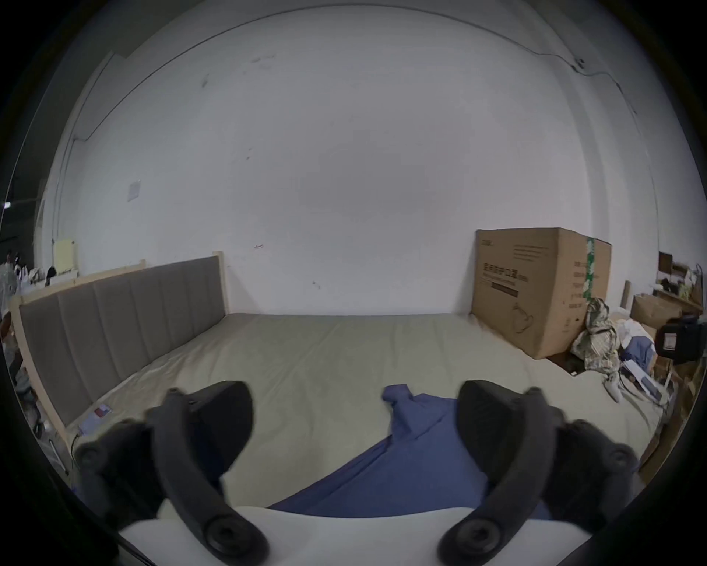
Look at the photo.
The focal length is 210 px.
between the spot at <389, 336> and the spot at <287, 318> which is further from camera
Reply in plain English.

The spot at <287, 318> is deeper.

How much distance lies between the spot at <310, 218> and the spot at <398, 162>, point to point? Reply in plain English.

That's roughly 0.564m.

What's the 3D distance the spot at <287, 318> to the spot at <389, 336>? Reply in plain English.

0.555m or so.

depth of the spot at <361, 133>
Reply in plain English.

That's 0.949m.

